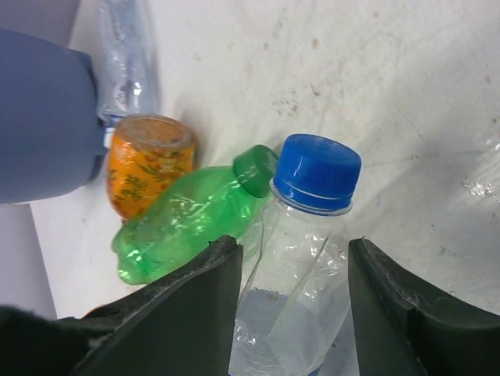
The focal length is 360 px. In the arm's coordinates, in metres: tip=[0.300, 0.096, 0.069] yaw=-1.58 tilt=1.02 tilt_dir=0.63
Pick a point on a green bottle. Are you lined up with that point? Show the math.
Green bottle: at (209, 203)
Going straight down, the gripper lands at: (380, 223)
Error right in the picture ≈ -0.103 m
Error up in the picture ≈ 0.005 m
Picture right, in the arm's axes = (cos(yaw), sin(yaw)) = (cos(-1.58), sin(-1.58)) = (-0.009, -1.000)
Picture up, in the arm's axes = (-sin(yaw), cos(yaw)) = (1.000, -0.009)
Move = error right * picture right + error up * picture up = -0.103 * (-0.009, -1.000) + 0.005 * (1.000, -0.009) = (0.006, 0.103) m
Target = tip + move = (0.300, 0.096) + (0.006, 0.103) = (0.306, 0.199) m
Length of the move = sqrt(0.006^2 + 0.103^2) = 0.103 m
Lined up (within 0.02 m)? 0.103 >= 0.02, so no
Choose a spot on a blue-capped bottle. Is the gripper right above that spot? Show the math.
Blue-capped bottle: at (285, 269)
Going straight down, the gripper lands at: (380, 223)
Error right in the picture ≈ 0.004 m
Error up in the picture ≈ -0.008 m
Picture right, in the arm's axes = (cos(yaw), sin(yaw)) = (cos(-1.58), sin(-1.58)) = (-0.009, -1.000)
Picture up, in the arm's axes = (-sin(yaw), cos(yaw)) = (1.000, -0.009)
Move = error right * picture right + error up * picture up = 0.004 * (-0.009, -1.000) + (-0.008) * (1.000, -0.009) = (-0.008, -0.004) m
Target = tip + move = (0.300, 0.096) + (-0.008, -0.004) = (0.292, 0.092) m
Length of the move = sqrt((-0.008)^2 + (-0.004)^2) = 0.009 m
Lined up (within 0.02 m)? 0.009 < 0.02, so yes
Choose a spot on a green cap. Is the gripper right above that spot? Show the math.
Green cap: at (256, 162)
Going straight down, the gripper lands at: (380, 223)
Error right in the picture ≈ -0.073 m
Error up in the picture ≈ 0.031 m
Picture right, in the arm's axes = (cos(yaw), sin(yaw)) = (cos(-1.58), sin(-1.58)) = (-0.009, -1.000)
Picture up, in the arm's axes = (-sin(yaw), cos(yaw)) = (1.000, -0.009)
Move = error right * picture right + error up * picture up = -0.073 * (-0.009, -1.000) + 0.031 * (1.000, -0.009) = (0.032, 0.073) m
Target = tip + move = (0.300, 0.096) + (0.032, 0.073) = (0.332, 0.169) m
Length of the move = sqrt(0.032^2 + 0.073^2) = 0.080 m
Lined up (within 0.02 m)? 0.080 >= 0.02, so no
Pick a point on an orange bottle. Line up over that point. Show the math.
Orange bottle: at (152, 147)
Going straight down, the gripper lands at: (380, 223)
Error right in the picture ≈ -0.169 m
Error up in the picture ≈ 0.041 m
Picture right, in the arm's axes = (cos(yaw), sin(yaw)) = (cos(-1.58), sin(-1.58)) = (-0.009, -1.000)
Picture up, in the arm's axes = (-sin(yaw), cos(yaw)) = (1.000, -0.009)
Move = error right * picture right + error up * picture up = -0.169 * (-0.009, -1.000) + 0.041 * (1.000, -0.009) = (0.043, 0.169) m
Target = tip + move = (0.300, 0.096) + (0.043, 0.169) = (0.343, 0.265) m
Length of the move = sqrt(0.043^2 + 0.169^2) = 0.174 m
Lined up already (within 0.02 m)? 0.174 >= 0.02, so no
